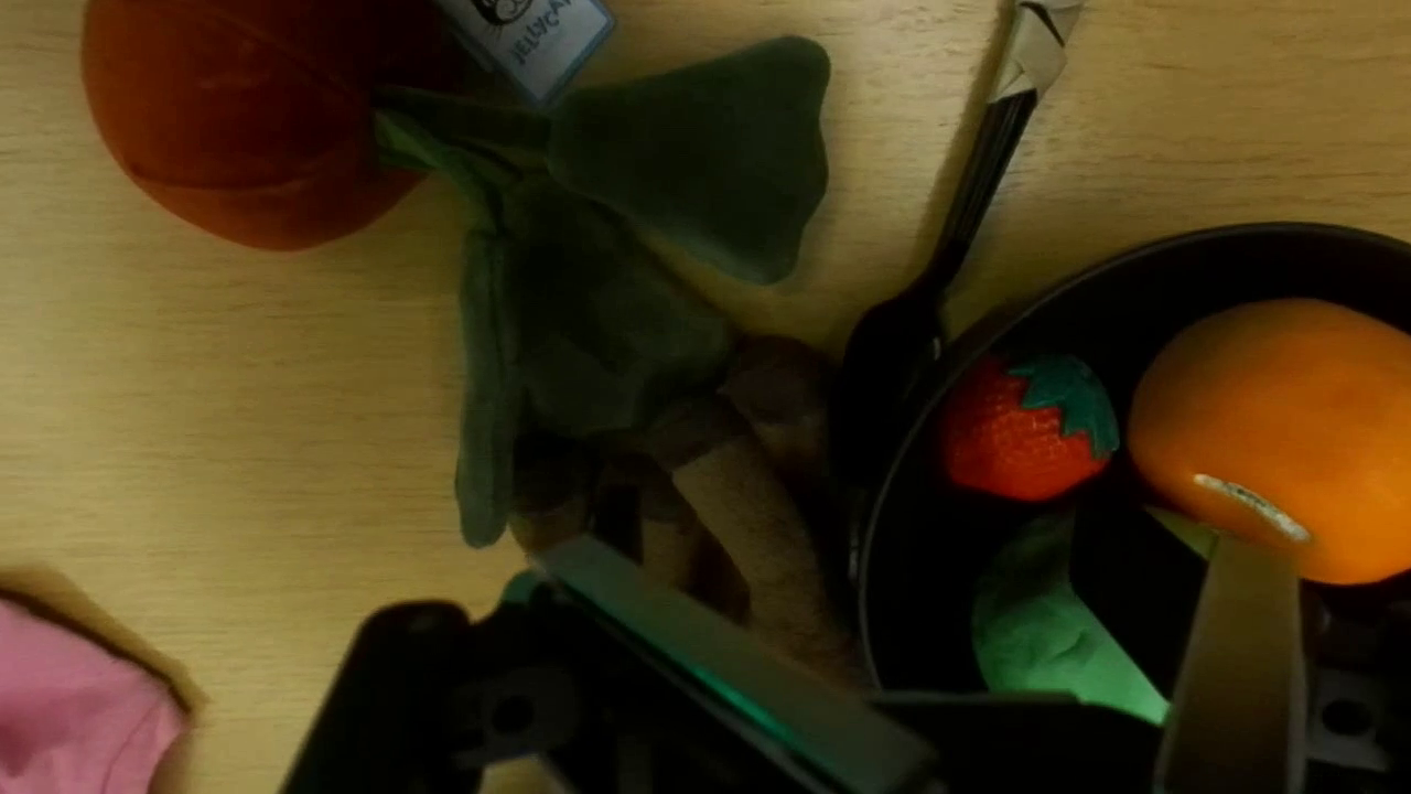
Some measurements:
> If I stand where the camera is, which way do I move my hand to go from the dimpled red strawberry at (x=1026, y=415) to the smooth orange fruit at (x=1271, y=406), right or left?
right
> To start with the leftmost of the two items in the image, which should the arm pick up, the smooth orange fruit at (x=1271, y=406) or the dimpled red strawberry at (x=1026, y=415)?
the dimpled red strawberry
